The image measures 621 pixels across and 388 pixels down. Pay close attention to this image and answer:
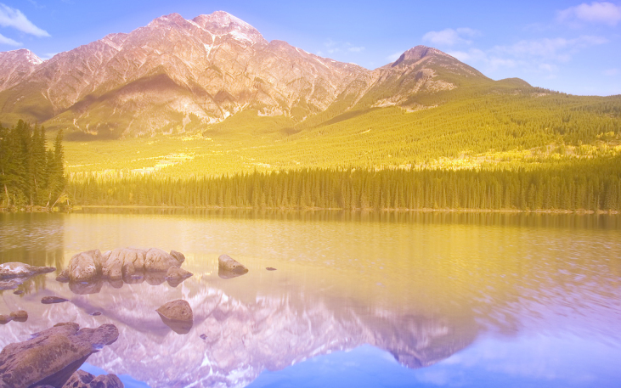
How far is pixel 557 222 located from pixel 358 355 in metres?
66.7

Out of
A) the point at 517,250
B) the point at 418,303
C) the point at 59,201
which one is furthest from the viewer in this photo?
the point at 59,201

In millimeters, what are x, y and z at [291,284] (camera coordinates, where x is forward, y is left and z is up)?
(16738, 796, -3720)

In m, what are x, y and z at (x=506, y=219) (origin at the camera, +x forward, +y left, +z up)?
(72.25, -32.25, -4.48)

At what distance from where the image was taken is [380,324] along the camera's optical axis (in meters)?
11.6

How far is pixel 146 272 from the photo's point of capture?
1850 cm

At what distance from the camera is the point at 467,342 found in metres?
10.4

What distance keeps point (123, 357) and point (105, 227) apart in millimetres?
38105

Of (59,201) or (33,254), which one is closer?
(33,254)

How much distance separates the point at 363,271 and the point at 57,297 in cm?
1301

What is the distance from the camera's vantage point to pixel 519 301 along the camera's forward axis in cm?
1486

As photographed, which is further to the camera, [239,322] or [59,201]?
[59,201]

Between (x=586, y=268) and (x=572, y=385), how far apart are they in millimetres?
16250

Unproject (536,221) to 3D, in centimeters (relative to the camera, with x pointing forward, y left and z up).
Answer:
(6775, -3465, -445)

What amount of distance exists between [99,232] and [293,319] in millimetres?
31014

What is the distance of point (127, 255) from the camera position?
1854 centimetres

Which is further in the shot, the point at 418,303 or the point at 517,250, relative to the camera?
the point at 517,250

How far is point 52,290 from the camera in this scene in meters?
14.3

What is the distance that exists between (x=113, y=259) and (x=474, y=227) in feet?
141

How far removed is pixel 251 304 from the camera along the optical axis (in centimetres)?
1347

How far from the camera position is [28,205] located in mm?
65192

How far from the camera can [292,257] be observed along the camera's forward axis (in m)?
24.2

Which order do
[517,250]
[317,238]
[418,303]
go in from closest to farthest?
1. [418,303]
2. [517,250]
3. [317,238]
